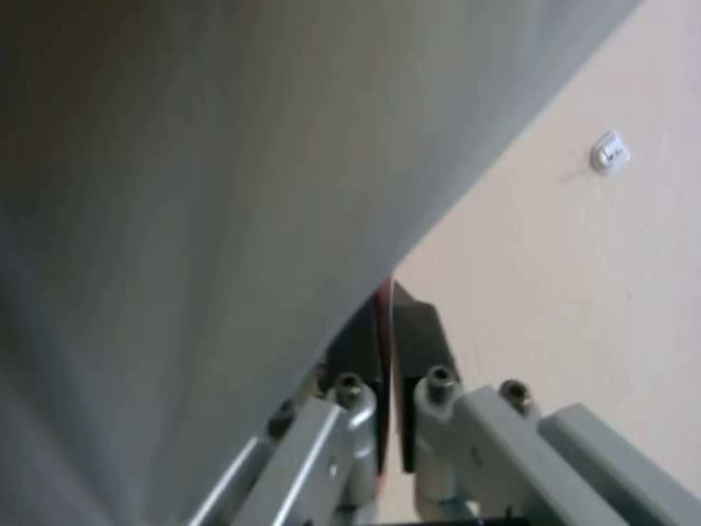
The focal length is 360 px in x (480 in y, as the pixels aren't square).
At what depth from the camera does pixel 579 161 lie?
579mm

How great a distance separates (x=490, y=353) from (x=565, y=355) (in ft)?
0.386

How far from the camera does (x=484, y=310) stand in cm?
58.3

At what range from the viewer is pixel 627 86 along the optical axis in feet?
1.888

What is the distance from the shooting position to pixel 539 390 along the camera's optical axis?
565 millimetres

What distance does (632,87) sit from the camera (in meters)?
0.575

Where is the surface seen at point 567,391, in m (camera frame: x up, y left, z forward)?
(-0.153, -0.348, 0.561)

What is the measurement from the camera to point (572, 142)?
581 millimetres

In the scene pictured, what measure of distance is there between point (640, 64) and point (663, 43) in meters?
0.040

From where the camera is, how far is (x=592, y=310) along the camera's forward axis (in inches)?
22.19

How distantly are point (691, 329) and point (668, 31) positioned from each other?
0.363 meters

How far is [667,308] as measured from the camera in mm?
550

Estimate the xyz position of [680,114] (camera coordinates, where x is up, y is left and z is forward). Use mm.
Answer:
(180, -530, 562)

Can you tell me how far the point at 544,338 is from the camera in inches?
22.43

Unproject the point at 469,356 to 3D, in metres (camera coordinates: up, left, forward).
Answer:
(-0.113, -0.196, 0.581)

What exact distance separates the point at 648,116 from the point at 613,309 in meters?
0.243

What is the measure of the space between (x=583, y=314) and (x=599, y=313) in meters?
0.026

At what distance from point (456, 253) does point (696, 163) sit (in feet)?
1.275
